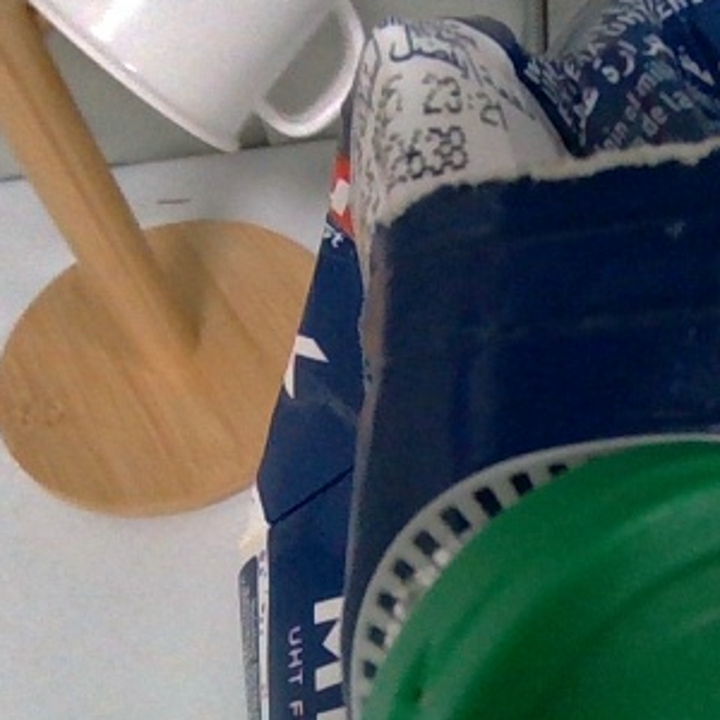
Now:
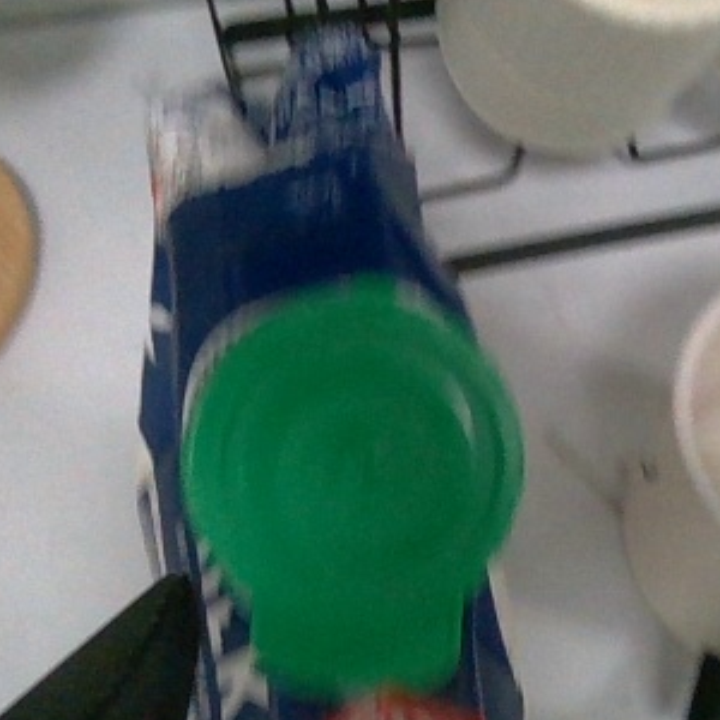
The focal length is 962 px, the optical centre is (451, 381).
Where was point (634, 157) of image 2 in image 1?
out of view
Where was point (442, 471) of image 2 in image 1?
moved
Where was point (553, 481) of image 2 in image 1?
out of view
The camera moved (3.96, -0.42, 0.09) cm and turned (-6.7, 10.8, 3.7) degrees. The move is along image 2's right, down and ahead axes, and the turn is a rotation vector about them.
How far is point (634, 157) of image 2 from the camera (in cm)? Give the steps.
Match in image 1: out of view, so can't triangulate
Depth by eye ≈ 34.8 cm
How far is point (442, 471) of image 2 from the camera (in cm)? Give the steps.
Match in image 1: it moved, so can't triangulate
Depth by eye ≈ 8.1 cm
